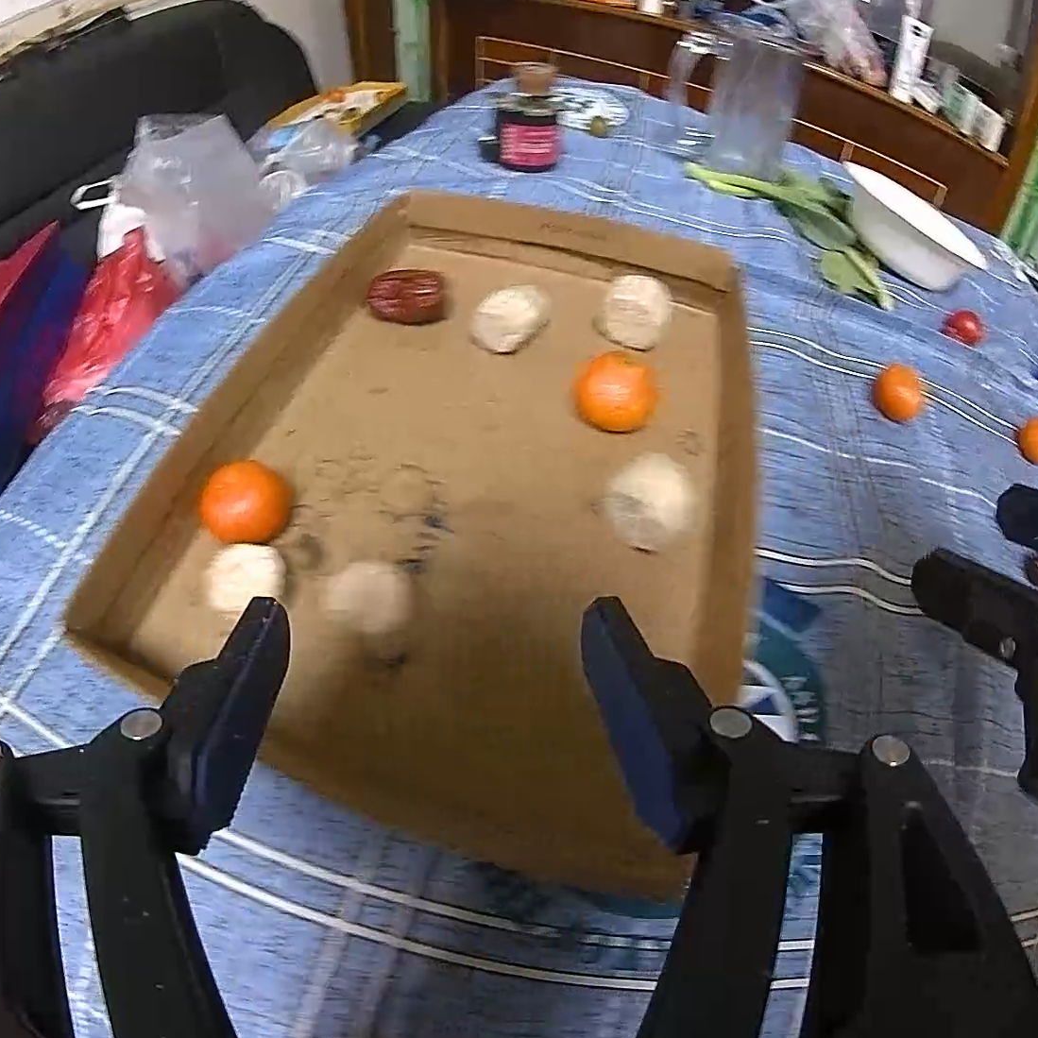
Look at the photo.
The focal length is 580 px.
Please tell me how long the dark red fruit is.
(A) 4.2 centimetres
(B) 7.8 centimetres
A
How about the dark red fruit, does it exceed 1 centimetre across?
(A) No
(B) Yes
B
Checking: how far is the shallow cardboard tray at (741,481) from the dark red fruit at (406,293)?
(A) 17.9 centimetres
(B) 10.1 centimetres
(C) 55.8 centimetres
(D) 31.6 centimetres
A
